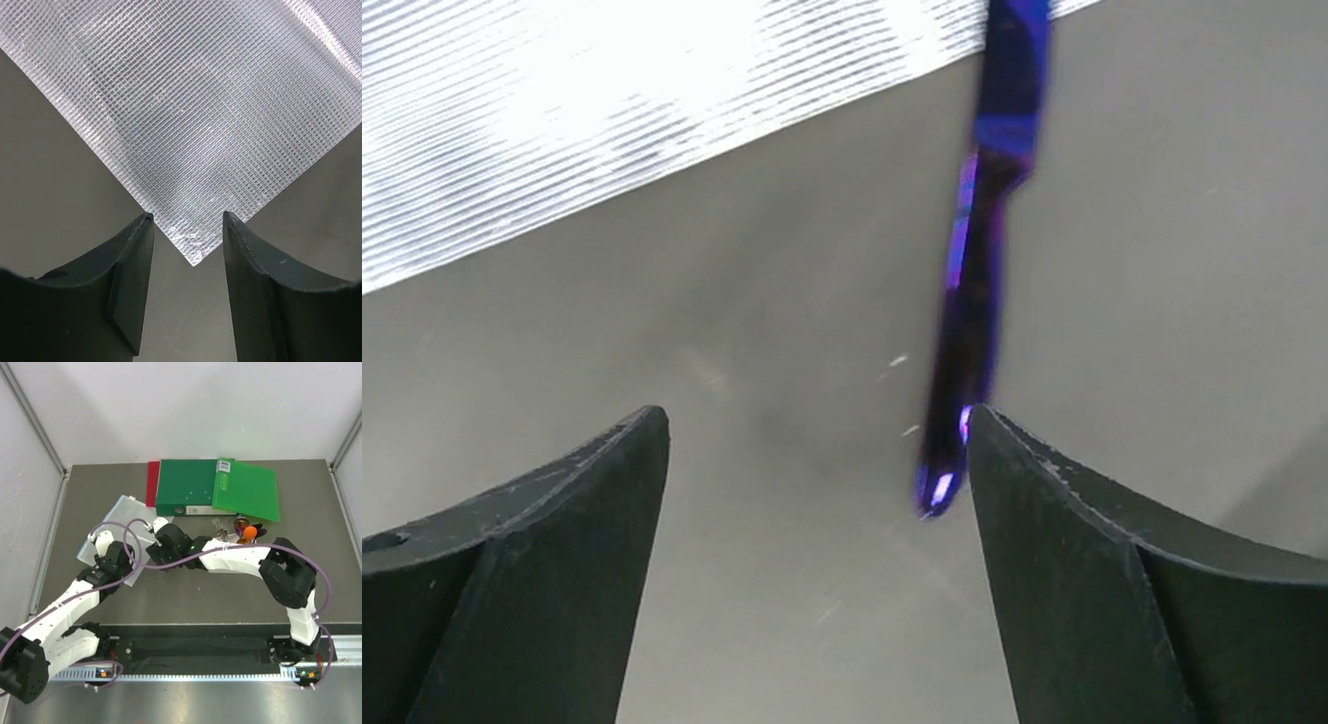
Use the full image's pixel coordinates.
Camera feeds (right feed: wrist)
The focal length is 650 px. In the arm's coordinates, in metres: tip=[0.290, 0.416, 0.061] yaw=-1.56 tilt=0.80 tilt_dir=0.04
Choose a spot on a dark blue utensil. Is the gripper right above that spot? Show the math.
Dark blue utensil: at (992, 177)
Where the gripper would land: (822, 389)
Offset right in the image ≈ 0.047 m
Offset up in the image ≈ 0.061 m
Image right, in the arm's axes = (cos(yaw), sin(yaw)) = (cos(-1.56), sin(-1.56)) = (0.011, -1.000)
Image up, in the arm's axes = (-sin(yaw), cos(yaw)) = (1.000, 0.011)
Move = offset right · image right + offset up · image up = 0.047 · (0.011, -1.000) + 0.061 · (1.000, 0.011) = (0.062, -0.046) m
Target = tip + move = (0.290, 0.416) + (0.062, -0.046) = (0.352, 0.370) m
Length of the move = √(0.062² + (-0.046)²) = 0.077 m
Lined up (within 0.02 m)? 0.077 ≥ 0.02, so no
